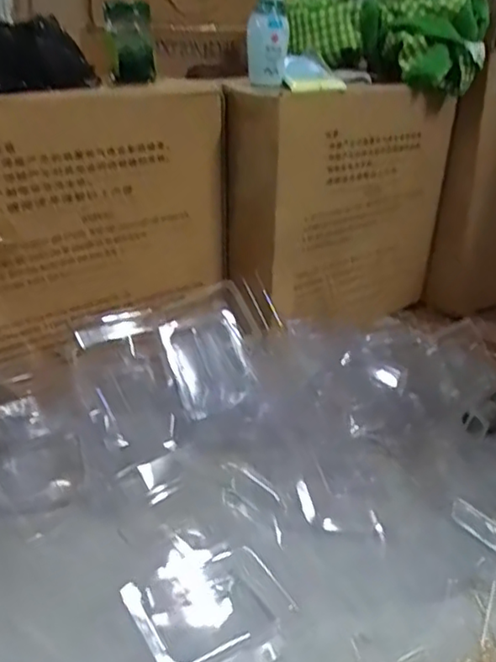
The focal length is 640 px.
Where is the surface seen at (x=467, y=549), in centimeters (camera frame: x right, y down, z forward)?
(15.4, 15.4, 44.4)

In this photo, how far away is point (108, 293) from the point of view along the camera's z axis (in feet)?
1.98

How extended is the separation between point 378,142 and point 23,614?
1.787ft

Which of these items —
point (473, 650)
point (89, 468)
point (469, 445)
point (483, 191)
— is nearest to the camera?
point (473, 650)

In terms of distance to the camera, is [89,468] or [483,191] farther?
[483,191]

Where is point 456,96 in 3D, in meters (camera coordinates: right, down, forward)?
(0.236, -0.267, 0.716)

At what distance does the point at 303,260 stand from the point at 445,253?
0.799ft

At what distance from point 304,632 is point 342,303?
16.47 inches

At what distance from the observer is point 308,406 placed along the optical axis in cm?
56.3

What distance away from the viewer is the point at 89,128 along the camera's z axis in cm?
55.1

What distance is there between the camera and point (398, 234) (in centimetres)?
75.6

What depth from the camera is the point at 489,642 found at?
377 mm

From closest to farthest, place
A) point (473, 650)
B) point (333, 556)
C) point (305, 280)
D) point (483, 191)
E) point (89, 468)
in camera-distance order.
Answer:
point (473, 650) → point (333, 556) → point (89, 468) → point (305, 280) → point (483, 191)

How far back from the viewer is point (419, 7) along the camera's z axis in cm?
66.1

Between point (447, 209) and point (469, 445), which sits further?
point (447, 209)

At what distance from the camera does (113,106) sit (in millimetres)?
557

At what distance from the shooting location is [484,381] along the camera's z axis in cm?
60.8

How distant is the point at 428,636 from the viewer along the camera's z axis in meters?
0.38

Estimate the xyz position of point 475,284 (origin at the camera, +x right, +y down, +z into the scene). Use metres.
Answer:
(0.297, -0.061, 0.824)

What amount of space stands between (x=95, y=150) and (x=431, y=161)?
1.305ft

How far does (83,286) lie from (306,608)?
33.8 centimetres

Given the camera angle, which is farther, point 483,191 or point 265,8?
point 483,191

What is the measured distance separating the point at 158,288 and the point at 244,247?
10.1 centimetres
